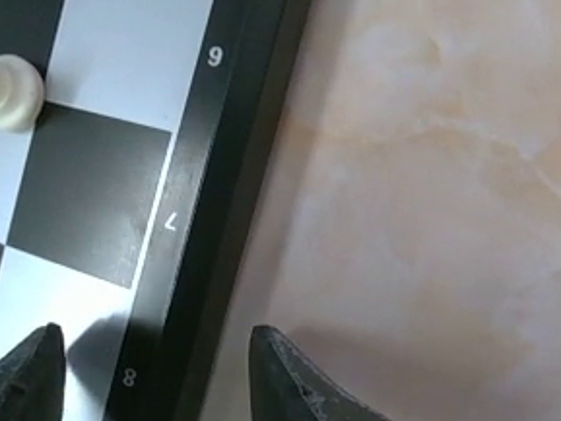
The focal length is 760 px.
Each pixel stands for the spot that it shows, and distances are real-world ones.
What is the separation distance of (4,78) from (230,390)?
0.254 ft

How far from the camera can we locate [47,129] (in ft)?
0.502

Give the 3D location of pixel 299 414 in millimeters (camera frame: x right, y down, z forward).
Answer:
(2, 26, 98)

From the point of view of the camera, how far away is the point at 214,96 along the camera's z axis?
14.2 cm

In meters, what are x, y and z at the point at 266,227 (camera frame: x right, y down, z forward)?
(-0.003, 0.004, 0.155)

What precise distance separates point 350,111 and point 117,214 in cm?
5.0

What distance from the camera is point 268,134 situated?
0.494 feet

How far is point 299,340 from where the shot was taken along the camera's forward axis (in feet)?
0.498

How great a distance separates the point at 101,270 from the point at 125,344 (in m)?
0.015

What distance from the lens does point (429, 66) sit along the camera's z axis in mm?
148

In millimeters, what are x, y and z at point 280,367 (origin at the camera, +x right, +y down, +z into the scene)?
(0, 24, 117)

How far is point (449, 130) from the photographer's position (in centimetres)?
14.6

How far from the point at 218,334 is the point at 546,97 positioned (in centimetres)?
7.5

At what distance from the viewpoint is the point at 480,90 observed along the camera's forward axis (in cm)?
14.5

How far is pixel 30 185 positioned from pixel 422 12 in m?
0.085

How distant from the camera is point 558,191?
140 millimetres

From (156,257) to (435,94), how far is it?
0.199 ft

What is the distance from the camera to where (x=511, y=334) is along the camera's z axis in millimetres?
140
